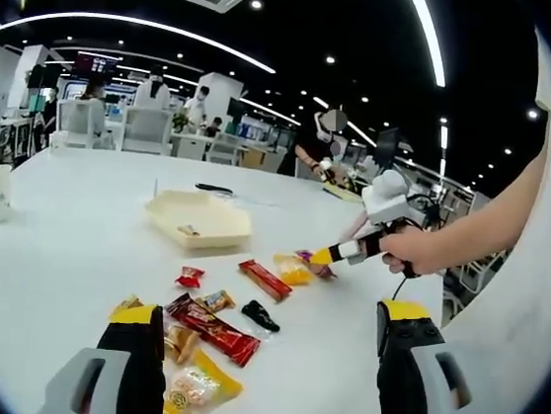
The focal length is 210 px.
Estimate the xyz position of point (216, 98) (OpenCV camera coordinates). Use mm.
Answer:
(-1485, -2799, 4718)

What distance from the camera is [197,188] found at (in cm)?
58.4

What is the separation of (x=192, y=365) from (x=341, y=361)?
15.9cm

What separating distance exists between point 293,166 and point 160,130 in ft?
3.922

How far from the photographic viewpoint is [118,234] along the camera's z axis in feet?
0.842

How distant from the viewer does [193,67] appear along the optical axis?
13.979 feet

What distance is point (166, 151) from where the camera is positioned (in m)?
1.622

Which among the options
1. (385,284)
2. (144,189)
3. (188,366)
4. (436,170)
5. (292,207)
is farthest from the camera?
(436,170)

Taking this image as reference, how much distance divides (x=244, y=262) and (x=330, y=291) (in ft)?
0.480

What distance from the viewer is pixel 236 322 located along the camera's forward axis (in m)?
0.201

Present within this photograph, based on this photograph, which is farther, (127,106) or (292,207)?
(127,106)

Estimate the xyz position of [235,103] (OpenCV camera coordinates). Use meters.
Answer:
(-0.740, -1.964, 3.569)

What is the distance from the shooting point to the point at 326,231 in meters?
0.595

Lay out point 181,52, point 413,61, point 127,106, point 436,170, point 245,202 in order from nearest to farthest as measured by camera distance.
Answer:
point 245,202
point 127,106
point 413,61
point 181,52
point 436,170

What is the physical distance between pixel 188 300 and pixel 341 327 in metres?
0.195

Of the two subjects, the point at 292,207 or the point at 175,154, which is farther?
the point at 175,154

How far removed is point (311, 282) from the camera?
325 mm

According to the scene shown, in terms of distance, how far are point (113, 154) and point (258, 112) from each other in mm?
5057

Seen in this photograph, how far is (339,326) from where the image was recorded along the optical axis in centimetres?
23.7

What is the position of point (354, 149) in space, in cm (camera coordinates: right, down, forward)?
(205.4, -146.8, 498.3)

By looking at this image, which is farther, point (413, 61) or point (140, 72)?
point (140, 72)

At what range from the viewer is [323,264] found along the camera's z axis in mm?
343

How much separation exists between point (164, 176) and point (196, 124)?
11.659ft
